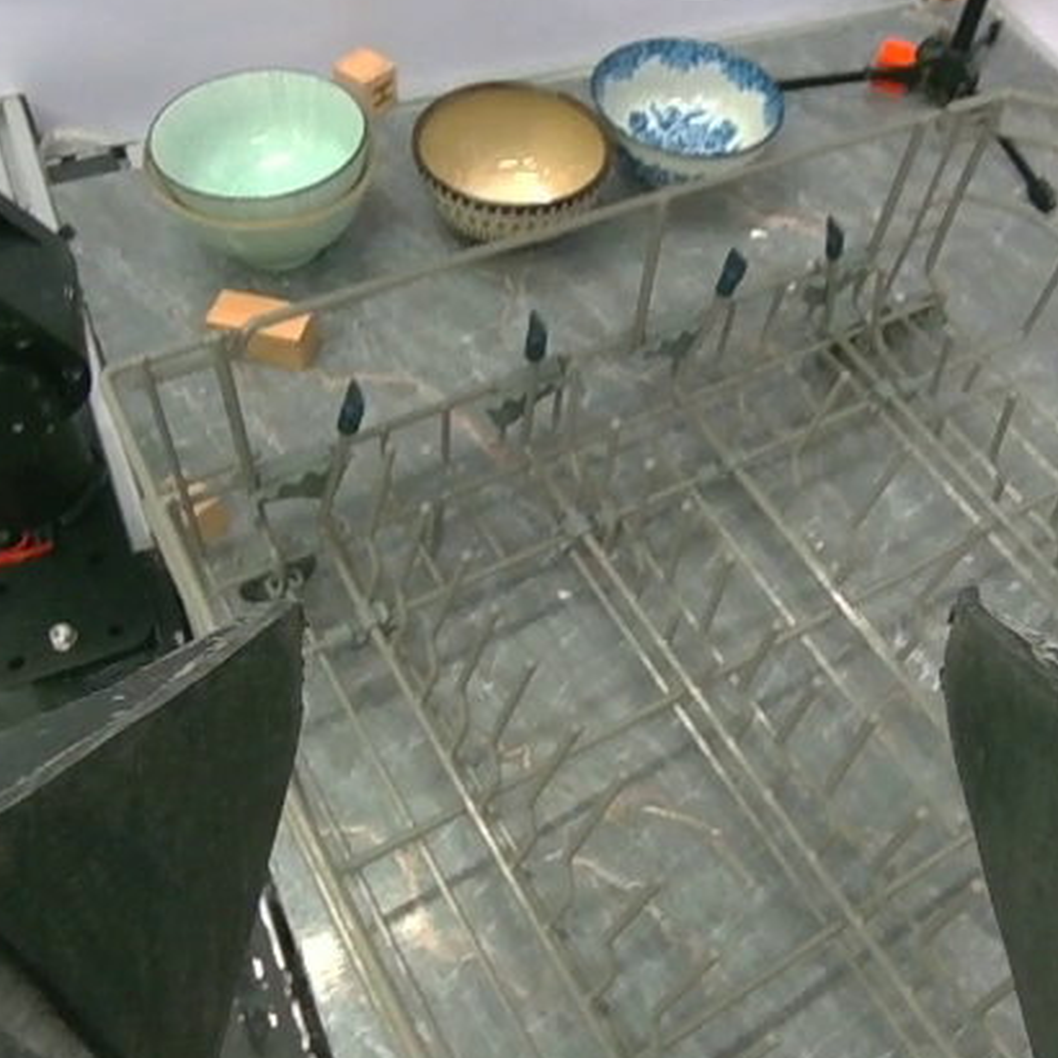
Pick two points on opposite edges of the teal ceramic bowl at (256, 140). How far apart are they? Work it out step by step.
Actual size ≈ 11.3 cm
Edge pixels: (145, 147), (365, 147)
Apparent size = 365 - 145 = 220 px
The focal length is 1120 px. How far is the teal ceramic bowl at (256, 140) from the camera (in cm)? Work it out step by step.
Distance from the camera = focal length * actual size / apparent size = 1120 * 11.3 / 220 = 57.5 cm
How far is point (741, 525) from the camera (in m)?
0.563
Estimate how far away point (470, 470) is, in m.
0.563
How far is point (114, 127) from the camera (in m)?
0.725
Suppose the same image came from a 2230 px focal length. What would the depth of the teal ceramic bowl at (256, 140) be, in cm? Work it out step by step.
Distance from the camera = focal length * actual size / apparent size = 2230 * 11.3 / 220 = 114.5 cm
